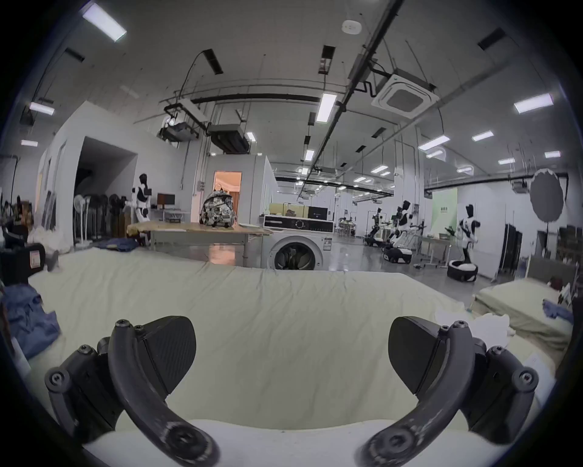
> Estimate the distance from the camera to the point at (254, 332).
roughly 37 cm
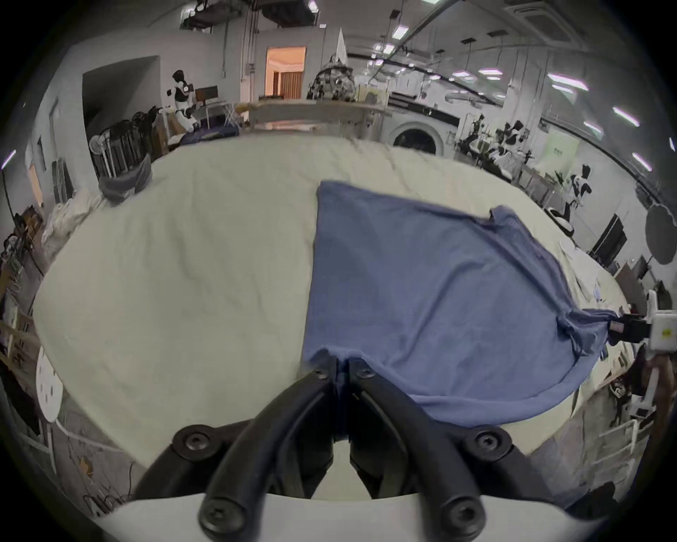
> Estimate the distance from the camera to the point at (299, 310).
roughly 22 cm
